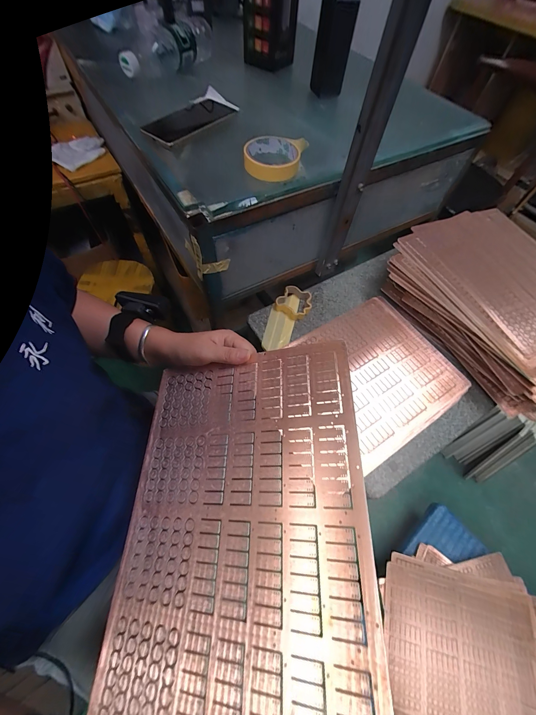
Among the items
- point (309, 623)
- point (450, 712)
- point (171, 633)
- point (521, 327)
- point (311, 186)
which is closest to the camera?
point (309, 623)

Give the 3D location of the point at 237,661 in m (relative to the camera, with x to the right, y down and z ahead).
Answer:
(-0.023, 0.229, 0.204)

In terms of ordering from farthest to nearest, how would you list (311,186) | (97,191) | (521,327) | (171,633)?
1. (97,191)
2. (521,327)
3. (311,186)
4. (171,633)

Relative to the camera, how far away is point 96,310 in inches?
14.48

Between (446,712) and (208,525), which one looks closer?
(208,525)

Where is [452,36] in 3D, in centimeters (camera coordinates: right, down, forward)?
(101.2, -175.4, 148.3)

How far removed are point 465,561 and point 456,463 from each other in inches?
13.18

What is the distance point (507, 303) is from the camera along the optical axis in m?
0.495

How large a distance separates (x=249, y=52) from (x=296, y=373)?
750 millimetres

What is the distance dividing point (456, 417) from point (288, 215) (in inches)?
18.35

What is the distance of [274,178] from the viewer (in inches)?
15.60

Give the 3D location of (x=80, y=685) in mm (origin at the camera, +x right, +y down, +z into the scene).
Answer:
(-233, 409, 338)

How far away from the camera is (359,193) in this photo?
17.58 inches

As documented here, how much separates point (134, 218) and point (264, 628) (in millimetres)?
954

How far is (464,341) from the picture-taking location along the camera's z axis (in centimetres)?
52.0

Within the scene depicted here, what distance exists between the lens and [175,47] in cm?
52.8

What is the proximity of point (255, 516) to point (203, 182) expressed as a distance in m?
0.693

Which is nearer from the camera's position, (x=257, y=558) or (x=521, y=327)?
(x=257, y=558)

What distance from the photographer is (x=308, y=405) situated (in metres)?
0.274

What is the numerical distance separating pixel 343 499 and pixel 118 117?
2.126 ft

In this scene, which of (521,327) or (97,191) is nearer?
(521,327)

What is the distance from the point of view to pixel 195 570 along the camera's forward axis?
244 millimetres

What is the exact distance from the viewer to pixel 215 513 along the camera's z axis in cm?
26.0
